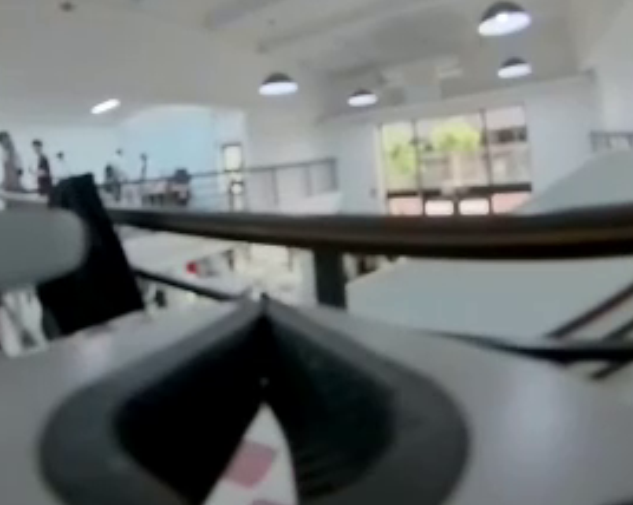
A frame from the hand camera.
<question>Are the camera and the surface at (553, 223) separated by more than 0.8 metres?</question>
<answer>No</answer>
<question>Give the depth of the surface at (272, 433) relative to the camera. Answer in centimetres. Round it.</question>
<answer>Approximately 55 centimetres</answer>
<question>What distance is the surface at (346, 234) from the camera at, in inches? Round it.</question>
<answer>Approximately 27 inches</answer>
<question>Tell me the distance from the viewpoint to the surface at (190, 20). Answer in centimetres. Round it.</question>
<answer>Approximately 425 centimetres</answer>
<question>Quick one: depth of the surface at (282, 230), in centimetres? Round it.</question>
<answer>Approximately 76 centimetres</answer>
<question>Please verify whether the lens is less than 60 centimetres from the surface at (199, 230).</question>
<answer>No</answer>
